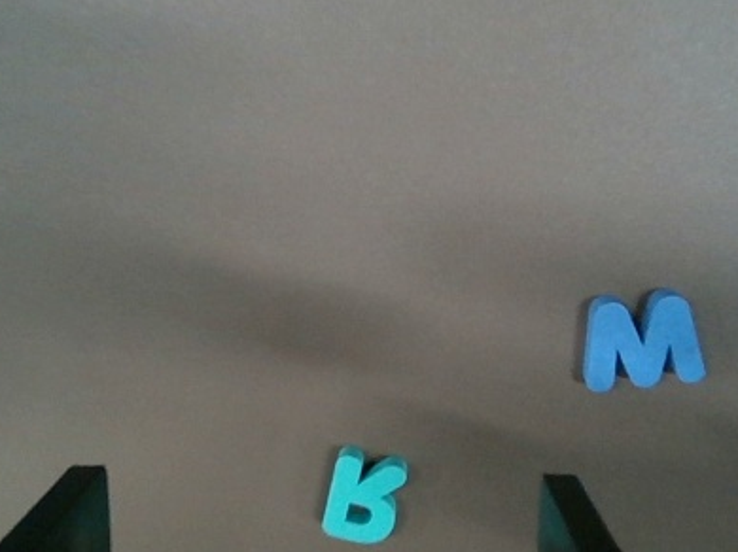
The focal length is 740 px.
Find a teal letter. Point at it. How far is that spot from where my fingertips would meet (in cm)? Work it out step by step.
Where the fingertips would meet: at (325, 508), depth ≈ 16.4 cm
Teal letter: at (362, 496), depth ≈ 26.0 cm
Ahead = object depth - fingertip depth = 26.0 - 16.4 = 9.6 cm
Right of the fingertips ≈ 0.7 cm
Down from the fingertips ≈ 3.2 cm
Total distance = sqrt(ahead^2 + right^2 + down^2) = sqrt(9.6^2 + 0.7^2 + 3.2^2) = 10.1 cm
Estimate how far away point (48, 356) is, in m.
0.266
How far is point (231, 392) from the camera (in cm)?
26.3
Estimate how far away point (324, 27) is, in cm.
23.2
